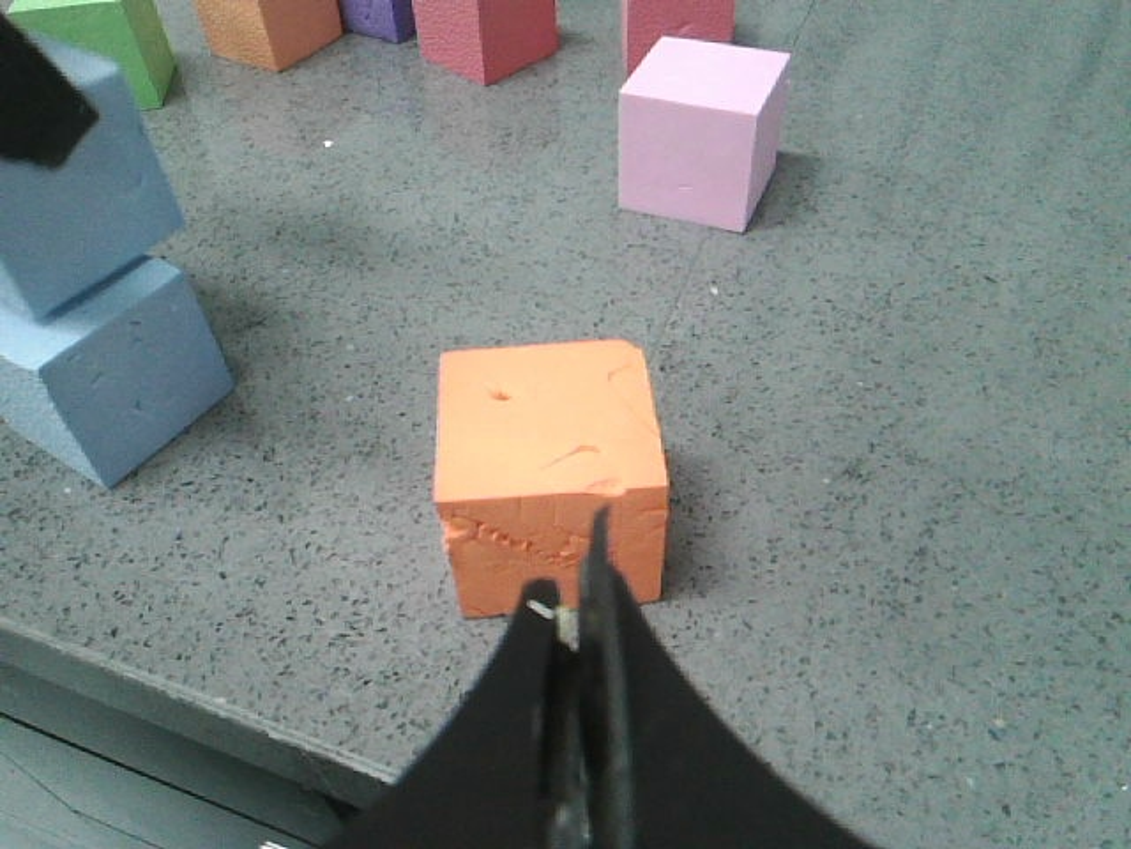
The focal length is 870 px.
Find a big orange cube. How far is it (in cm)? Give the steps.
Location: (548, 428)
Edge pixels: (434, 486), (665, 466)
Span in pixels = √((665 − 434)² + (486 − 466)²) = 232 px
Physical span ≈ 6.2 cm
Depth = focal length × physical span / span in pixels = 870 × 6.2 / 232 = 23.2 cm
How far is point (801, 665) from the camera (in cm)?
25.7
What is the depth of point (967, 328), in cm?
35.7
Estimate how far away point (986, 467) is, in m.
0.306
